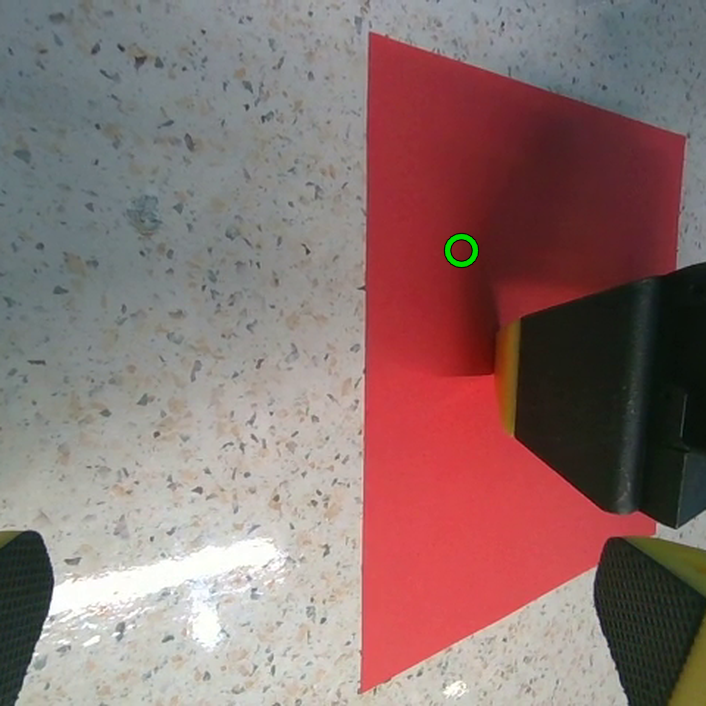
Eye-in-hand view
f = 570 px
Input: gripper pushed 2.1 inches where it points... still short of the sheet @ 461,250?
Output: yep
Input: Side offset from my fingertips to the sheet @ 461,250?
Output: 1.7 inches to the right
